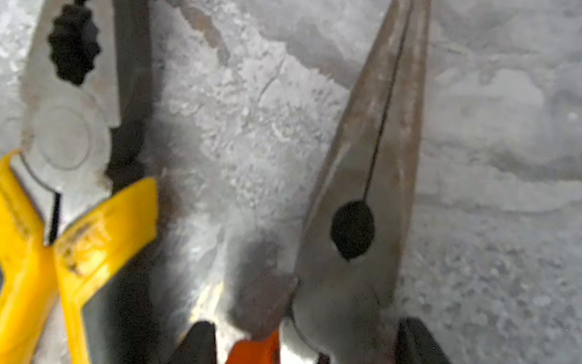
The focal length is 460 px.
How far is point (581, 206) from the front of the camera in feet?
0.287

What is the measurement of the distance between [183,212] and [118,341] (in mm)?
26

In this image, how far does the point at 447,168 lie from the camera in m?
0.091

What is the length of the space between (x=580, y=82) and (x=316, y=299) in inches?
2.46

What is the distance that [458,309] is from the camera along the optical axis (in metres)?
0.098

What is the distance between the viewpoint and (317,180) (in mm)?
91

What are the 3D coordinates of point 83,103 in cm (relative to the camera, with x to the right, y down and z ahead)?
(-3.9, -1.4, 8.7)

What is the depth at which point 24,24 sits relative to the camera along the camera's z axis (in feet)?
0.340

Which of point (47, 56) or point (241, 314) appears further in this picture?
point (241, 314)

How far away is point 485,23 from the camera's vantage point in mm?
82

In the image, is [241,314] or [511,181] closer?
[511,181]

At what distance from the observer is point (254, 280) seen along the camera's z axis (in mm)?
106

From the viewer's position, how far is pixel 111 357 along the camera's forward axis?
0.100 meters

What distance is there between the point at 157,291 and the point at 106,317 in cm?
1.6

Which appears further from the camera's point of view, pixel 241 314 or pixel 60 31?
pixel 241 314

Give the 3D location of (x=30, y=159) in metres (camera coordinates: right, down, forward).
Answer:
(-0.052, -0.005, 0.094)

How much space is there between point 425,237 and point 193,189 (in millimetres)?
51

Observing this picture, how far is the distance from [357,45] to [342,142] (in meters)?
0.019

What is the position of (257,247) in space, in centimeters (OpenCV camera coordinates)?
(-0.7, 1.2, 10.4)

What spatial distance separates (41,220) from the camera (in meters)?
0.097
